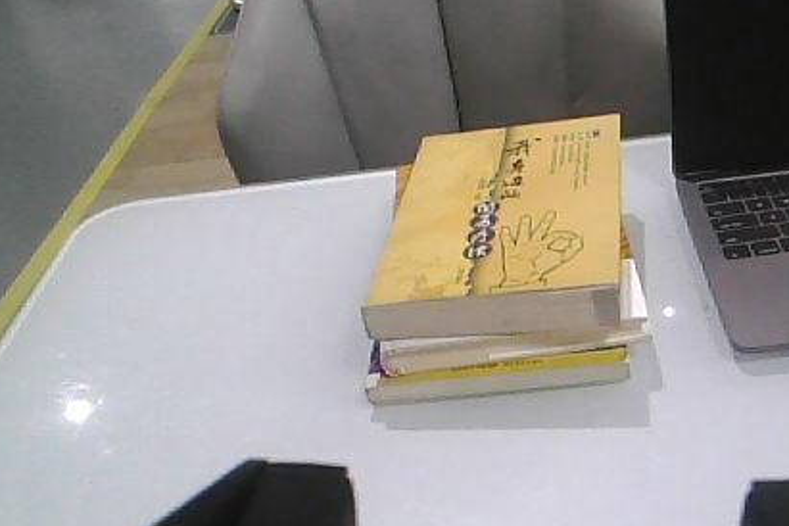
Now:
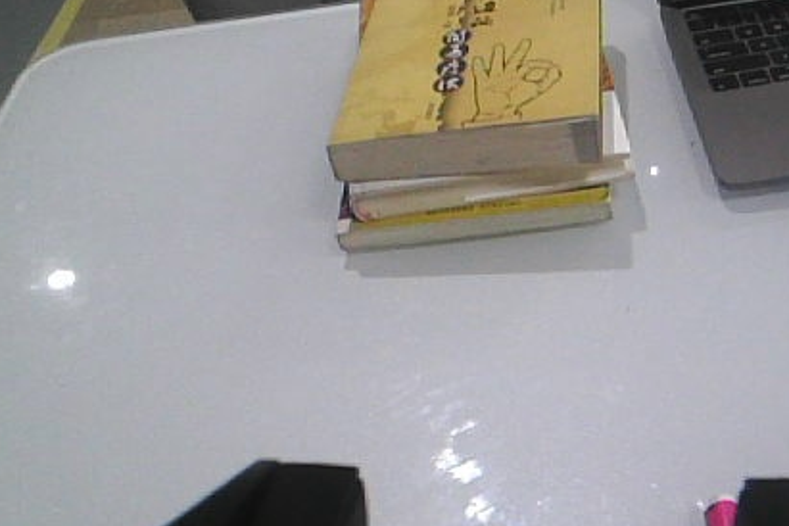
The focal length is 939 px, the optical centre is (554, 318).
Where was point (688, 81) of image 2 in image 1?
[702, 249]
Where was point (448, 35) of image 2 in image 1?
[478, 206]
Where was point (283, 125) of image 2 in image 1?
[318, 283]
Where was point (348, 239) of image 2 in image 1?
[376, 392]
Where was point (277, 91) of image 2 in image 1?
[315, 251]
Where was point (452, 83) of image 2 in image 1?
[480, 250]
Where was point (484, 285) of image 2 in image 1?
[506, 440]
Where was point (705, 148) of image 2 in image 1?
[719, 313]
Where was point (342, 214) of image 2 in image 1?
[372, 369]
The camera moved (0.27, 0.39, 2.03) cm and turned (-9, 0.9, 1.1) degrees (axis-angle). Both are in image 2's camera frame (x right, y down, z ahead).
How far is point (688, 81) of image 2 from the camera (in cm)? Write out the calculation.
Same point in image 1: (702, 249)
Lens distortion: small
Corrected for the turn = (702, 249) rotated by (9, -0.9, -1.1) degrees = (688, 95)
Parallax in y = 95 − 81 = 14 px
Pixels from centre = 95 − 318 = -223 px
Depth = (focal length × move down − pixels from centre × move ahead) ÷ parallax = (939 × 0.39 − (-223) × 2.03) ÷ 14 = (366.21 − (-452.69)) ÷ 14 = 818.9 ÷ 14 = 58.5 cm
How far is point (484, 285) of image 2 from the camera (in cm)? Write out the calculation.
Same point in image 1: (506, 440)
Lens distortion: small
Corrected for the turn = (506, 440) rotated by (9, -0.9, -1.1) degrees = (493, 293)
Parallax in x = 493 − 484 = 9 px, too small to triangulate
Depth by eye ≈ 49.8 cm
